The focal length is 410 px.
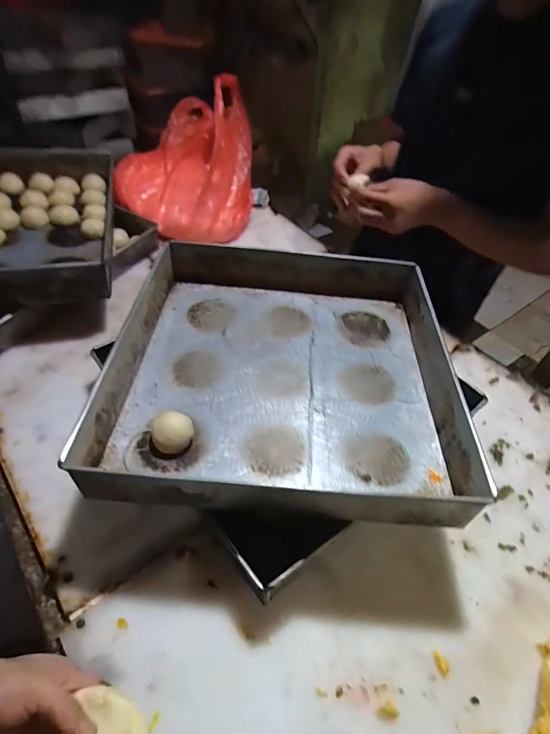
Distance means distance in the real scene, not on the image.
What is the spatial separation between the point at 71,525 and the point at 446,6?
1.031 meters

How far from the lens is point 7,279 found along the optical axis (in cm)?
57.9

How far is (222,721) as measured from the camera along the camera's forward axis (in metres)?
0.374

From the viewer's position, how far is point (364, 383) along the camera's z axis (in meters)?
0.569

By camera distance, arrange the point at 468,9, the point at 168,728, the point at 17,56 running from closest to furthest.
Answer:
the point at 168,728 → the point at 468,9 → the point at 17,56

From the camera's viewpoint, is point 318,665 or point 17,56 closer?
point 318,665

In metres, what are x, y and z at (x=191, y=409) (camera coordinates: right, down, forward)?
(-0.105, 0.054, 0.521)

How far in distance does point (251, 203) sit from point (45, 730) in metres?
0.972

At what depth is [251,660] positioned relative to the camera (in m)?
0.403

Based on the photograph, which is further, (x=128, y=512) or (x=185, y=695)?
(x=128, y=512)

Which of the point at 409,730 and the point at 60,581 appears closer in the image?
the point at 409,730

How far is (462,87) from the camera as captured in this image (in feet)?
2.476

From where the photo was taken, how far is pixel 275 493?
1.245 ft

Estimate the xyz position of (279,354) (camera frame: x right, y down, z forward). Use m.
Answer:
(0.006, -0.018, 0.599)

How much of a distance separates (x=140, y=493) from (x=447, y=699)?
354 millimetres

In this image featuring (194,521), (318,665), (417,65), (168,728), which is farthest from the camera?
(417,65)

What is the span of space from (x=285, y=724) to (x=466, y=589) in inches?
9.37

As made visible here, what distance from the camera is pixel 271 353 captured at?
60.1 cm

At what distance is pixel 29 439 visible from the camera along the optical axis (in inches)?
21.91

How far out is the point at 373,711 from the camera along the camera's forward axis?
0.384 meters

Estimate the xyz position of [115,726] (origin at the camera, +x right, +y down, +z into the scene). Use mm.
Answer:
(-120, 271, 310)

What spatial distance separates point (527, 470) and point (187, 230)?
2.512 feet

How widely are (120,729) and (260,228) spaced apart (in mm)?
902
